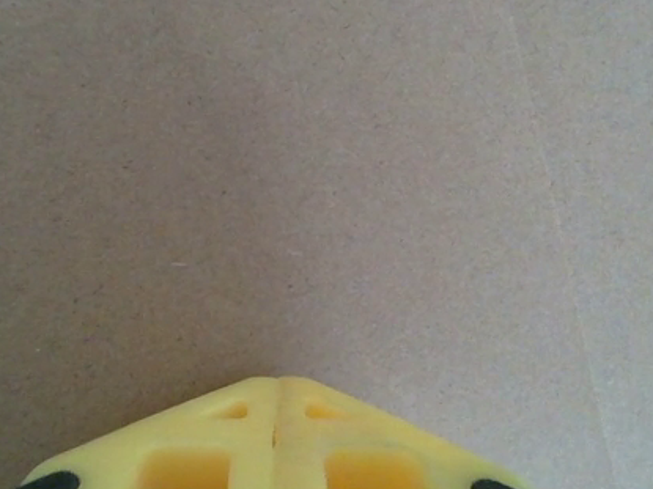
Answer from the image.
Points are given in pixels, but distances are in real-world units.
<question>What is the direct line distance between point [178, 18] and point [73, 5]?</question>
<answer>Approx. 1.3 cm.</answer>
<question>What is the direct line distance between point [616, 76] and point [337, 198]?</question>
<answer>Approx. 6.6 cm.</answer>
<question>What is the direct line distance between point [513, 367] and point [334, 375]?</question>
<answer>Approx. 4.1 cm.</answer>
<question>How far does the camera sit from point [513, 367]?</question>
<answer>Approx. 12.3 cm.</answer>
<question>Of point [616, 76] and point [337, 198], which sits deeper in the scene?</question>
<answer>Point [616, 76].</answer>
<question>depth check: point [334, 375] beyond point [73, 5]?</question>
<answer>Yes.</answer>
